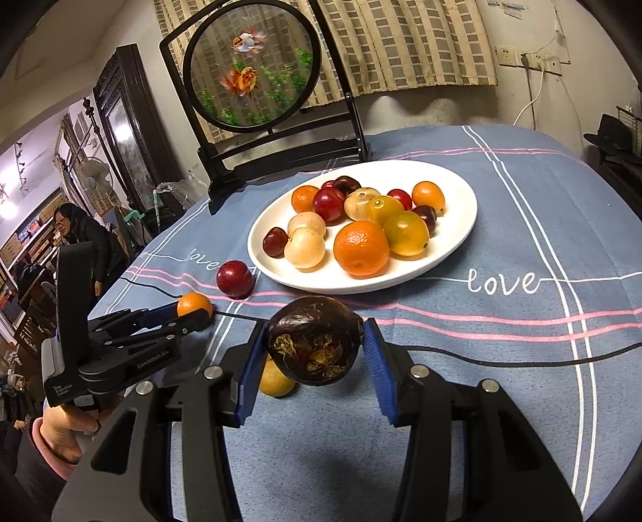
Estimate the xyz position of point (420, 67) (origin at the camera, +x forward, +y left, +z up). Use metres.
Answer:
(0.653, -0.385, 0.733)

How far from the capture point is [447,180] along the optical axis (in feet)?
0.831

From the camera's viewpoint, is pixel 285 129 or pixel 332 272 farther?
pixel 285 129

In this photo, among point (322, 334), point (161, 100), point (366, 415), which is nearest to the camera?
point (322, 334)

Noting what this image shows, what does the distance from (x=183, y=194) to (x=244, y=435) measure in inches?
47.54

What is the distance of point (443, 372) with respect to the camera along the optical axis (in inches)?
5.04

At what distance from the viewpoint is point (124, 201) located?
5.084 feet

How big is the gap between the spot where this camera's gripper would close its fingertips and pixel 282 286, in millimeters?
123

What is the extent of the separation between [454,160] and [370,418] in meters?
0.365

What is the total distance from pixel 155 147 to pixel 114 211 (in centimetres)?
69.7

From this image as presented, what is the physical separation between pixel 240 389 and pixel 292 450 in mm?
95

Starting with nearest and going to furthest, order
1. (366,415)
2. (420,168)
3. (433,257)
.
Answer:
1. (366,415)
2. (433,257)
3. (420,168)

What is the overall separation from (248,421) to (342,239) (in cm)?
15.8

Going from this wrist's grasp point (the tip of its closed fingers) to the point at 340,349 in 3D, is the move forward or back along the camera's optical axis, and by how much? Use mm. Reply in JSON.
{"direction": "back", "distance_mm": 20}

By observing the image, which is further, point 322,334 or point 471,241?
point 471,241

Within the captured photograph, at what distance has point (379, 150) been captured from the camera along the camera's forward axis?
45.3 cm

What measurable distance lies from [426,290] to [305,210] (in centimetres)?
18.5

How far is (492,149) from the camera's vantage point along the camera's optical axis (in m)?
0.303

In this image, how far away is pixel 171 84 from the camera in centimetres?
101.4

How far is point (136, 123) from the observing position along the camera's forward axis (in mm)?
1036

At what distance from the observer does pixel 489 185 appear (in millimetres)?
246

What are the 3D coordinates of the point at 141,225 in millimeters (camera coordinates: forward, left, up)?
(1577, 1401, 294)

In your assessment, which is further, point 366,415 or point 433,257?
point 433,257

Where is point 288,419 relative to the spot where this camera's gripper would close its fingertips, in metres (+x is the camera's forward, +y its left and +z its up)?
(0.013, 0.021, -0.069)

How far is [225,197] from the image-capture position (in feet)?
1.763

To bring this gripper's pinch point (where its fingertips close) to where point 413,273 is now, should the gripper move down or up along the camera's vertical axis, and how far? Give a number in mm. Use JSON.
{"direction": "up", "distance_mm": 28}

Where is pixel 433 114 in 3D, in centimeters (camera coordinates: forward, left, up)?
(80.6, -48.0, 61.3)
